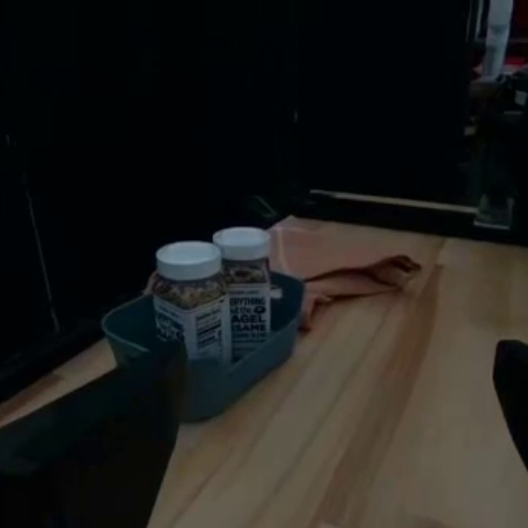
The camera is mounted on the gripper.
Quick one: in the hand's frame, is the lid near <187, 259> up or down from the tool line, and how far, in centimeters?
Down: 4.7 cm.
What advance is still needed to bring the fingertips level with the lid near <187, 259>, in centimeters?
22.7 cm.
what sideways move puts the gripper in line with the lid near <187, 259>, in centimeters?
Left: 8.9 cm.
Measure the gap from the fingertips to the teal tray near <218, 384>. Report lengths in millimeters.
250 mm.
